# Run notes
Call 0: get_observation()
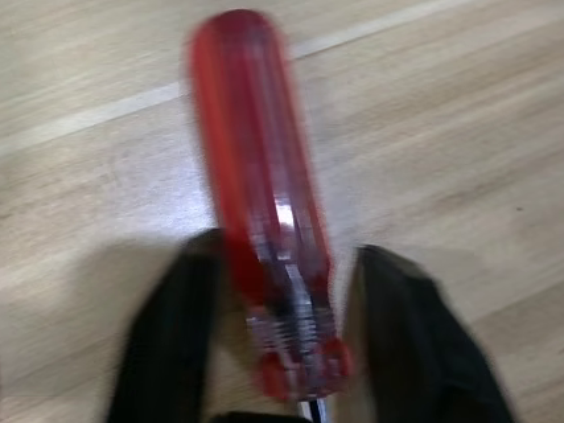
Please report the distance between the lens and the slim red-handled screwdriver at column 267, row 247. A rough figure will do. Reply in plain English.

From the viewpoint of this photo, the slim red-handled screwdriver at column 267, row 247 is 4 inches away.

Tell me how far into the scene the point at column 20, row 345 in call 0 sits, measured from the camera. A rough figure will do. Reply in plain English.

The point at column 20, row 345 in call 0 is at a depth of 5 inches.

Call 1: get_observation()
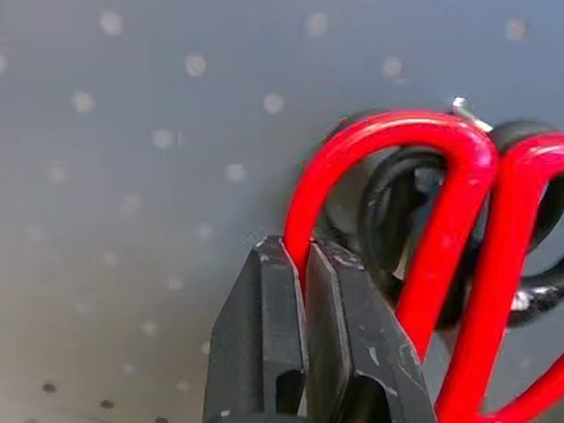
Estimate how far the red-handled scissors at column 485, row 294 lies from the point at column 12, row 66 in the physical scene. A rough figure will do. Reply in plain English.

The point at column 12, row 66 and the red-handled scissors at column 485, row 294 are 5 inches apart.

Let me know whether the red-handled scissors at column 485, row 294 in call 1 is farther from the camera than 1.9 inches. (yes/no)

yes

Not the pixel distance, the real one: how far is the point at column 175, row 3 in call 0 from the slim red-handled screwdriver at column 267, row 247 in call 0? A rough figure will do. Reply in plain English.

As the crow flies, the point at column 175, row 3 in call 0 to the slim red-handled screwdriver at column 267, row 247 in call 0 is 3 inches.

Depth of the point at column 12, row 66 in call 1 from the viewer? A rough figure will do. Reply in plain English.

The depth of the point at column 12, row 66 in call 1 is 6 inches.

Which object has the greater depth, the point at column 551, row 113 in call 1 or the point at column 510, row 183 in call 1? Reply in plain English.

As for the point at column 551, row 113 in call 1 and the point at column 510, row 183 in call 1, the farther away is the point at column 551, row 113 in call 1.

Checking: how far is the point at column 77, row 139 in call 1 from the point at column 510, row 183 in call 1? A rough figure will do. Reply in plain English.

Taking depth into account, the point at column 77, row 139 in call 1 and the point at column 510, row 183 in call 1 are 5 inches apart.

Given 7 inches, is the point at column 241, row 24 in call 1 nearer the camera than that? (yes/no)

yes

